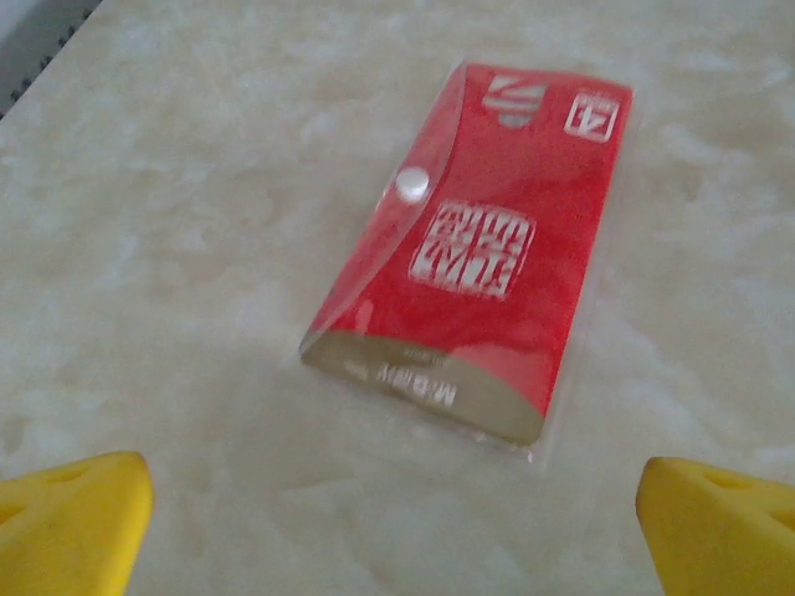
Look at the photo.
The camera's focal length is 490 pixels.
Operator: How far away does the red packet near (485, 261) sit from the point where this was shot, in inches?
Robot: 6.6 in.
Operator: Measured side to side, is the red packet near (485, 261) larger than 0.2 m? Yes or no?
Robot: No.
